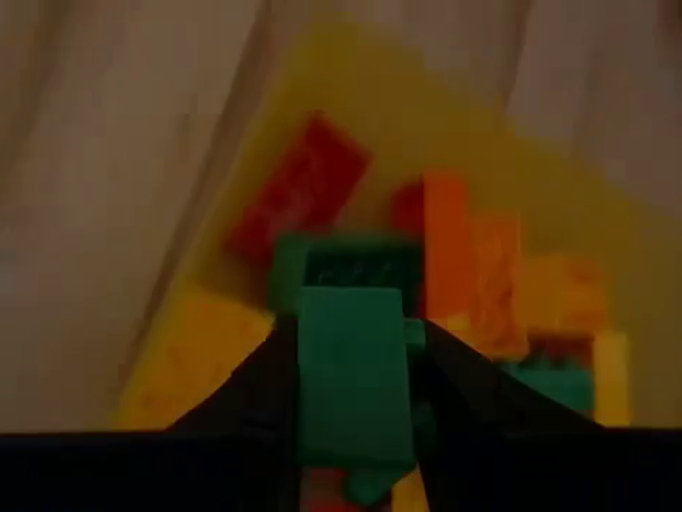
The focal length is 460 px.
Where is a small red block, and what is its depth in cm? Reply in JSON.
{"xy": [306, 192], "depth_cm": 18.2}
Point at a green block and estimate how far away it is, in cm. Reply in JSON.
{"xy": [354, 379], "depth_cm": 7.8}
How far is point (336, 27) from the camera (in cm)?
22.2
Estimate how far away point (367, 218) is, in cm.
21.6
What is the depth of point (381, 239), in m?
0.177
